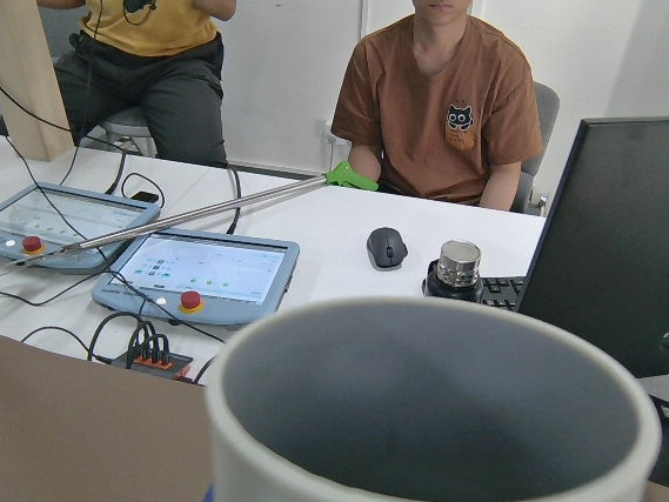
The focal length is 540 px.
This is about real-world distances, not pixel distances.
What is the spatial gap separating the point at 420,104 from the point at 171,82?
2.260ft

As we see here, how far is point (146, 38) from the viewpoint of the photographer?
151.1 cm

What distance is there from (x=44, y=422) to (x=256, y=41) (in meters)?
2.073

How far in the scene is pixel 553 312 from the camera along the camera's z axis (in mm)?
524

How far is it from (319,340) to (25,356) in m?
0.645

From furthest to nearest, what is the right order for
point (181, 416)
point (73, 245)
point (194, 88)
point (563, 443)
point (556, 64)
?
1. point (556, 64)
2. point (194, 88)
3. point (73, 245)
4. point (181, 416)
5. point (563, 443)

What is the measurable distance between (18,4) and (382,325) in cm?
130.7

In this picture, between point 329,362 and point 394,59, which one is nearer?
point 329,362

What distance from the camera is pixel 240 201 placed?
43.73 inches

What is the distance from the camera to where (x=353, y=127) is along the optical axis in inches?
57.99

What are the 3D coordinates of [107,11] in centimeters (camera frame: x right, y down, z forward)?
(-62.1, -65.8, 150.8)

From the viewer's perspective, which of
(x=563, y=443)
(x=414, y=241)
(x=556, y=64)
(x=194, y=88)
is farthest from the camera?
(x=556, y=64)

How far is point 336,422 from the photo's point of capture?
0.481 ft

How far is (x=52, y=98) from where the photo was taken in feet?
4.179

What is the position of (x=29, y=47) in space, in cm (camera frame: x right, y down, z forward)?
(-65.5, -43.8, 118.7)

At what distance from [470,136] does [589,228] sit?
0.947m

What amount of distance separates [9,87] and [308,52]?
135.8cm

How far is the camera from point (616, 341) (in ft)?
1.853

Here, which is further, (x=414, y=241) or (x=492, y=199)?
(x=492, y=199)

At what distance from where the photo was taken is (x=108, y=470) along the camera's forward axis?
54.1 cm

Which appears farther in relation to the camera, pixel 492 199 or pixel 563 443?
pixel 492 199

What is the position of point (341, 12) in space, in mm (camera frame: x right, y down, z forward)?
(29, -965, 2203)

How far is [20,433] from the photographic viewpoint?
0.573m
